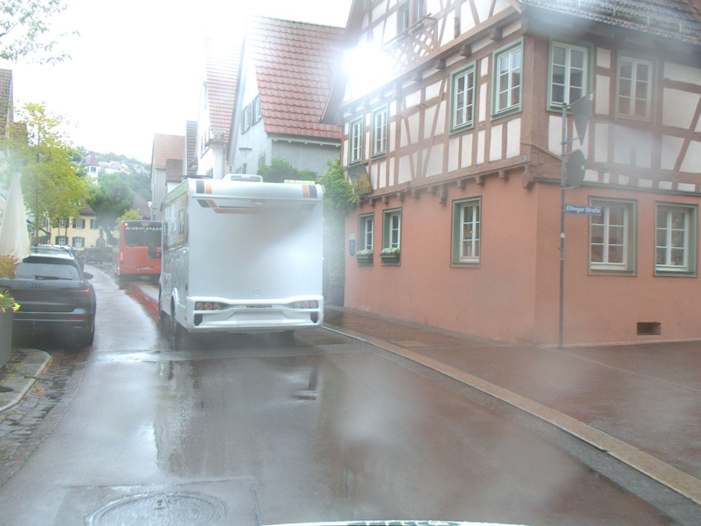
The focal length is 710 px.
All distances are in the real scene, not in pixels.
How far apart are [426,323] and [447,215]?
236cm

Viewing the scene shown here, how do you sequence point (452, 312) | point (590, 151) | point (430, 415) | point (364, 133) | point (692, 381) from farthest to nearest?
point (364, 133) → point (452, 312) → point (590, 151) → point (692, 381) → point (430, 415)

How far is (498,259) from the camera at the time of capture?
43.1ft

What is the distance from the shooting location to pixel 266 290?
11.2 meters

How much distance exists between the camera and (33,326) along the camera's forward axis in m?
10.7

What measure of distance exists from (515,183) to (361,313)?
6436 millimetres

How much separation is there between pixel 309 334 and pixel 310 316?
30 cm

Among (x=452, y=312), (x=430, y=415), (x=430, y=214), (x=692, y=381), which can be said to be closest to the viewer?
(x=430, y=415)

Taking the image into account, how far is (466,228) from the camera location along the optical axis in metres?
14.6

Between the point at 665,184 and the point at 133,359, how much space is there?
984cm

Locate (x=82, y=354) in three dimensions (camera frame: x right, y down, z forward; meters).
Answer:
(-4.06, 1.32, 10.82)

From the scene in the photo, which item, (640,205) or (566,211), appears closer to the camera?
(566,211)

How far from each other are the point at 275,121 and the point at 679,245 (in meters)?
17.5

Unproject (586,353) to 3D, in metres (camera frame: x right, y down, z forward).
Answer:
(3.73, 1.37, 11.10)

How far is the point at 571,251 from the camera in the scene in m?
12.2

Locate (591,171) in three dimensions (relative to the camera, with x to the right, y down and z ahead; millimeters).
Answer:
(4287, -1550, 12467)

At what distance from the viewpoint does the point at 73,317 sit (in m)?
10.9

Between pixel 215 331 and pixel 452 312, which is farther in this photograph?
pixel 452 312

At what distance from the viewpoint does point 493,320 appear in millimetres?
13245

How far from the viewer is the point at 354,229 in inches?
777

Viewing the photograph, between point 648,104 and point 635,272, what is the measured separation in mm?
3035

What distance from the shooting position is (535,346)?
11.9 meters

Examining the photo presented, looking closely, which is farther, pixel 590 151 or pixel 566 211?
pixel 590 151
